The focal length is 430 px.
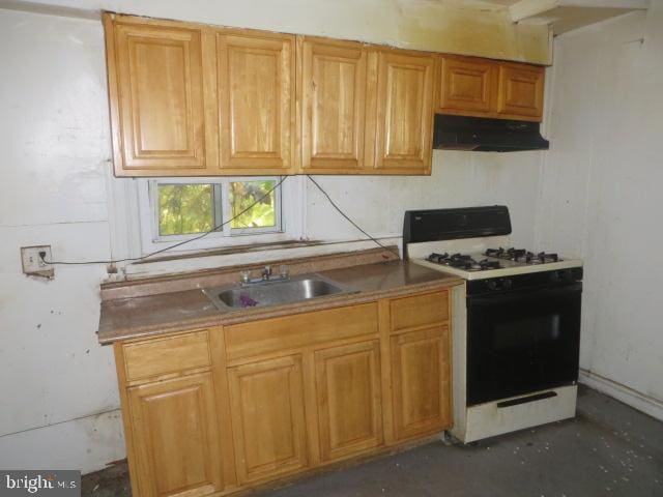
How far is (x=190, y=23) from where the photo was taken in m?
1.83

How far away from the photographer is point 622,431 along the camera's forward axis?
247 cm

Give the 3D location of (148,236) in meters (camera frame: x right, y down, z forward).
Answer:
(-0.93, -0.06, 2.20)

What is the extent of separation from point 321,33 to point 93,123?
1140 millimetres

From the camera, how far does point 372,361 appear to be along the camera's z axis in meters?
2.12

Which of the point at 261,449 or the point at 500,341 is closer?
the point at 261,449

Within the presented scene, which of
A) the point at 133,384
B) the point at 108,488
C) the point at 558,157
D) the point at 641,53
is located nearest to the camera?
the point at 133,384

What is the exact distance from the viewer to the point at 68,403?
6.84 ft

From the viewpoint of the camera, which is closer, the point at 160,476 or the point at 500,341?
the point at 160,476

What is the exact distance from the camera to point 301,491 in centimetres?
207

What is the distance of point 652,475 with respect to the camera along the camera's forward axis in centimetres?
212

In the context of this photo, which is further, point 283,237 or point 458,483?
point 283,237

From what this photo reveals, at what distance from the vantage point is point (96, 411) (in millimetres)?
2137

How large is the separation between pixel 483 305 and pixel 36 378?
86.9 inches

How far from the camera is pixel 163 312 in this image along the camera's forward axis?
6.06 ft

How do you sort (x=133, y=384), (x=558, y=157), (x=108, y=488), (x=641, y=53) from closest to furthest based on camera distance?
(x=133, y=384) < (x=108, y=488) < (x=641, y=53) < (x=558, y=157)

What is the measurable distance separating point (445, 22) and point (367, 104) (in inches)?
26.5

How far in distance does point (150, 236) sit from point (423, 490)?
1.82 meters

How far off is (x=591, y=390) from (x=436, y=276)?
154 cm

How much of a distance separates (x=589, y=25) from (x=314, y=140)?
2.03 m

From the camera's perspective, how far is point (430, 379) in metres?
2.30

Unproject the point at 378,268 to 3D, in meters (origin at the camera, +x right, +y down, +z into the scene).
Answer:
(0.28, 0.12, 2.56)

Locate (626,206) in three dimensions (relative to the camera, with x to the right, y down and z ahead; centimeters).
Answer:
(181, -26, 265)
